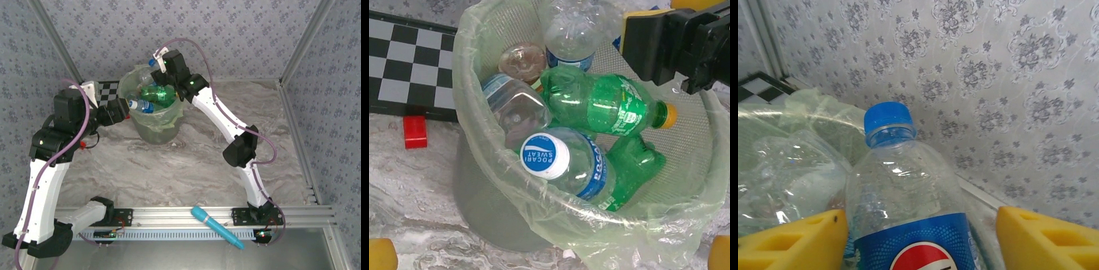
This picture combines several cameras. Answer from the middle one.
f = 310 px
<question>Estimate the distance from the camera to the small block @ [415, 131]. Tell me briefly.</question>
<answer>Estimated at 48.0 cm.</answer>
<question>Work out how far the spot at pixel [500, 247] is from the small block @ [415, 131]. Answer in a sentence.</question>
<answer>That's roughly 21.9 cm.</answer>
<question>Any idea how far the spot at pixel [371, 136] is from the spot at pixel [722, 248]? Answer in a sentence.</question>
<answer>It's about 49.7 cm.</answer>
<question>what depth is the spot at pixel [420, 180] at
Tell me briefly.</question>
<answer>About 46.3 cm.</answer>
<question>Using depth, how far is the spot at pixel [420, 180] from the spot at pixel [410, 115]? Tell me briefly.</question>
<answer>Somewhere around 10.7 cm.</answer>
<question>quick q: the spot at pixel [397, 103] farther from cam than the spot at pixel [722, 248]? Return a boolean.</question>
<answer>True</answer>
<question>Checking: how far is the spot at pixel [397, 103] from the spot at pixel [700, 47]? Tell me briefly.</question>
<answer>41.7 cm</answer>
